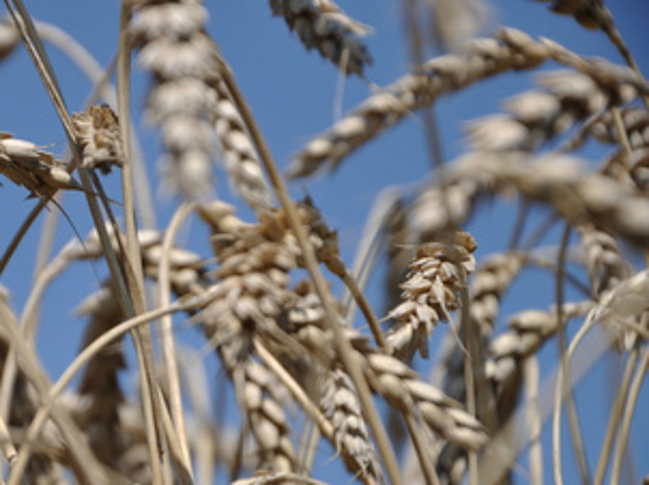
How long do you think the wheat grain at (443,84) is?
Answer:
~0.093 m.
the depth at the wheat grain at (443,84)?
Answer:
~0.425 m.
